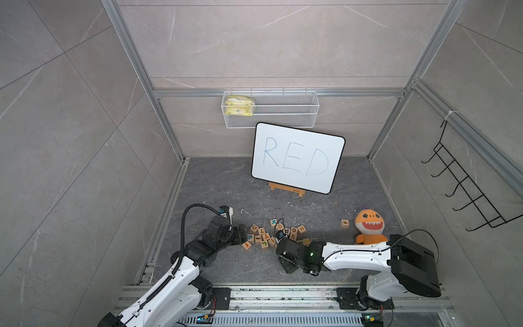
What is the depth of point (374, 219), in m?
0.875
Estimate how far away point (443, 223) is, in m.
0.770
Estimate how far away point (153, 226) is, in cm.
99.8
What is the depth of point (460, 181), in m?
0.700
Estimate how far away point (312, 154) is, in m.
0.943
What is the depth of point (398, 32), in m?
0.774
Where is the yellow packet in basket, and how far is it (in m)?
(239, 106), 0.888 m
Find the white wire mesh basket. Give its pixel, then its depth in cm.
(243, 109), 88.8 cm
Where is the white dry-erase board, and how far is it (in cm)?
(284, 155), 98.1 cm
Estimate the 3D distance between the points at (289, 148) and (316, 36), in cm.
45.8
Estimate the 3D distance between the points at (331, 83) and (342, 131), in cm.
29.9
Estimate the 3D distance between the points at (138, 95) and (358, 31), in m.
0.947
